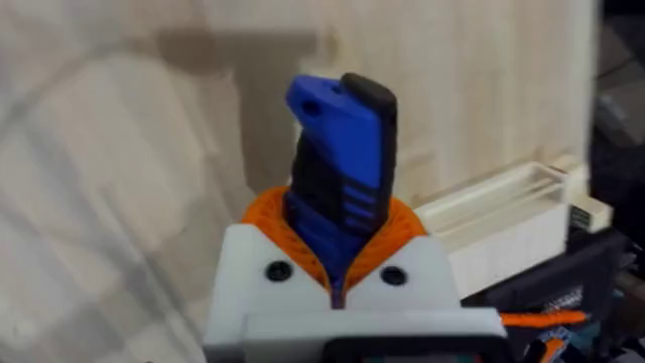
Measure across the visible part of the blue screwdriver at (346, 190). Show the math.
True size ≈ 4.6 cm
Edge pixels: (290, 189), (391, 191)
Apparent size = √((391 − 290)² + (191 − 189)²) = 101 px
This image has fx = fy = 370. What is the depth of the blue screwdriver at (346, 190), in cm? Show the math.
Distance from the camera = focal length × true size ÷ apparent size = 370 × 4.6 ÷ 101 = 16.9 cm
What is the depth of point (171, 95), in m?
0.30
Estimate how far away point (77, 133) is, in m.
0.28
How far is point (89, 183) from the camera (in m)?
0.30
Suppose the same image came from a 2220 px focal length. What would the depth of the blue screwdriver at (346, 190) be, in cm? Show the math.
Distance from the camera = focal length × true size ÷ apparent size = 2220 × 4.6 ÷ 101 = 101.1 cm
